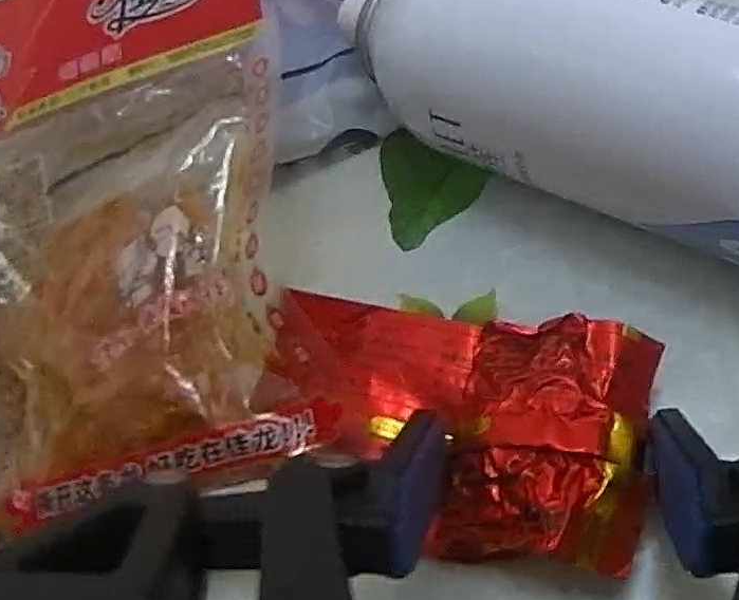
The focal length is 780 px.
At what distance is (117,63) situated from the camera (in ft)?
0.68

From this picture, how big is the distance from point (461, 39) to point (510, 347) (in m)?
0.08

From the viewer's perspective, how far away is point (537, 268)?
0.20 m

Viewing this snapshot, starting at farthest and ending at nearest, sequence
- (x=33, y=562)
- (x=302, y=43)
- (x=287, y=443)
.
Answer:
(x=302, y=43)
(x=287, y=443)
(x=33, y=562)

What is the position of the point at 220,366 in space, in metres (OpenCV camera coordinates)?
(-0.035, 0.015, 0.180)

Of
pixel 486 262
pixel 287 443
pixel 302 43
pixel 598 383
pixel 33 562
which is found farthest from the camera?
pixel 302 43

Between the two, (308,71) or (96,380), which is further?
(308,71)

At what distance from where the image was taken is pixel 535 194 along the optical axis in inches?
8.33

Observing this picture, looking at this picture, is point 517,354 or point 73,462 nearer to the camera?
point 517,354

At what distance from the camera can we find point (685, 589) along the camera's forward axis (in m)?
0.14

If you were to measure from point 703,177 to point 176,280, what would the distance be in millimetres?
126

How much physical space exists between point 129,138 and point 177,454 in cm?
8.4

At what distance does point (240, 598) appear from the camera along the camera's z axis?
0.16 metres

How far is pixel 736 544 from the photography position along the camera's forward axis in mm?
84

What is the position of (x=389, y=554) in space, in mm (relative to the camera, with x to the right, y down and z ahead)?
(2, 31, 94)

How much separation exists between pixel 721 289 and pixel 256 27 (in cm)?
14.0

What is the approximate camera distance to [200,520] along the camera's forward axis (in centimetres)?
9.2

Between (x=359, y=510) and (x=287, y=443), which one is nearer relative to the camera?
(x=359, y=510)

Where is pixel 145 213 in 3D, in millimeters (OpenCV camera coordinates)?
(-58, -21, 196)

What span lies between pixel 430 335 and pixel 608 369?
43mm

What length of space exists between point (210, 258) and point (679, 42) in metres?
0.12

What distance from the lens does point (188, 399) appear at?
0.586 feet

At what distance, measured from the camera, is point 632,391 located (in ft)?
0.46
